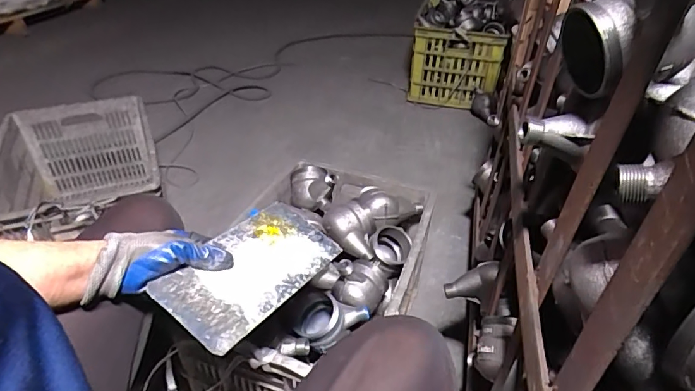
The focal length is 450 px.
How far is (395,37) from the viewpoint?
2167mm

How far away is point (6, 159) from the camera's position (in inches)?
40.70

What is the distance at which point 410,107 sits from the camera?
1.790 meters

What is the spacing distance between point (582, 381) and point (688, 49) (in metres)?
0.262

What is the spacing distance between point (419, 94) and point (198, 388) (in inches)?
52.55

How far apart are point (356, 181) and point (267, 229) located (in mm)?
365

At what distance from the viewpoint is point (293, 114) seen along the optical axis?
5.401 ft

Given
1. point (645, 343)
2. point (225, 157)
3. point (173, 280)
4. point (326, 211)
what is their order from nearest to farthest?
point (645, 343) → point (173, 280) → point (326, 211) → point (225, 157)

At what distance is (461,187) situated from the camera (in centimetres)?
137.5

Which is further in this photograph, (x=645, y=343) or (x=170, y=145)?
(x=170, y=145)

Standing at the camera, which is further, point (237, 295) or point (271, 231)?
point (271, 231)

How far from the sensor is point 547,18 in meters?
0.778

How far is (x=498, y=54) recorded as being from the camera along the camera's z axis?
1.532 meters

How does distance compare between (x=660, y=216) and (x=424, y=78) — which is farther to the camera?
(x=424, y=78)

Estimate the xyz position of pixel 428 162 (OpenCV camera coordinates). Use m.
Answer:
(0.267, -0.110, 1.497)

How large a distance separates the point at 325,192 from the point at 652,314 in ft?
2.120

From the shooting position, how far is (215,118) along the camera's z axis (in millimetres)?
1653

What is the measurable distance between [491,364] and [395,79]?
4.775 feet

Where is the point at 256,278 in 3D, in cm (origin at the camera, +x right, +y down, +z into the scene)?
(-11.0, 10.0, 54.3)

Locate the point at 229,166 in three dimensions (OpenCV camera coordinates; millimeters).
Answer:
(-368, -89, 1406)

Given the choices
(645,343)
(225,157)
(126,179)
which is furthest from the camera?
(225,157)

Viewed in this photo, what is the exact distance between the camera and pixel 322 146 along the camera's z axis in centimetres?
147.1

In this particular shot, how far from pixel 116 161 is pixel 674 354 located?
1296mm
